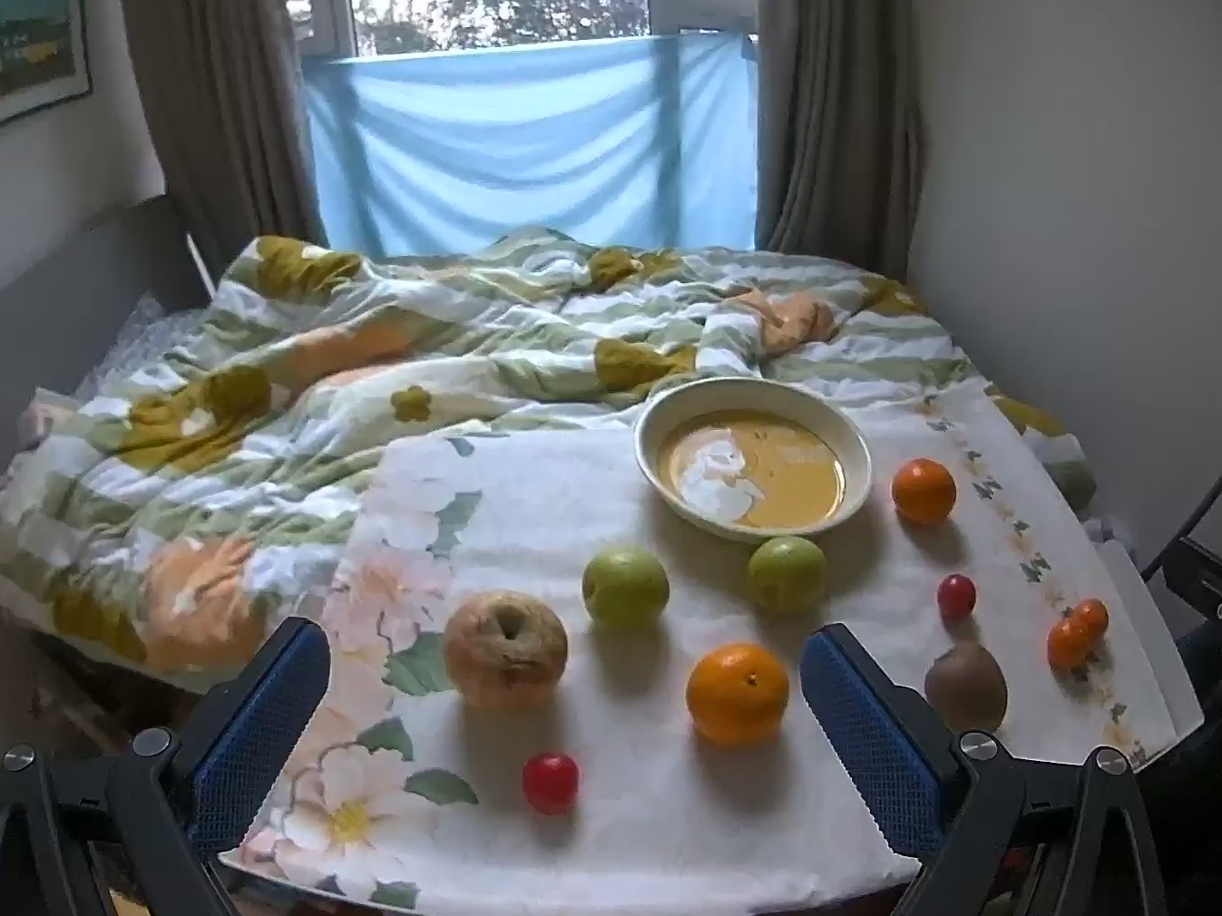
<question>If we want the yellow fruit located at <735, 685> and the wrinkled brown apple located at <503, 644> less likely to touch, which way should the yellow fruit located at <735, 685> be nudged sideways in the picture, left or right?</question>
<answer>Right</answer>
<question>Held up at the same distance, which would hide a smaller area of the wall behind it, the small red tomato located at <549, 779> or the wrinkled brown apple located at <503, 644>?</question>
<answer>The small red tomato</answer>
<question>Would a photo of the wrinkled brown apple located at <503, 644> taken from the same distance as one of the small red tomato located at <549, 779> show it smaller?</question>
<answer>No</answer>
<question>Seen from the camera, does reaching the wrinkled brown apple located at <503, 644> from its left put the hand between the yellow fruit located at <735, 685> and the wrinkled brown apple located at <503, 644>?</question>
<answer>No</answer>
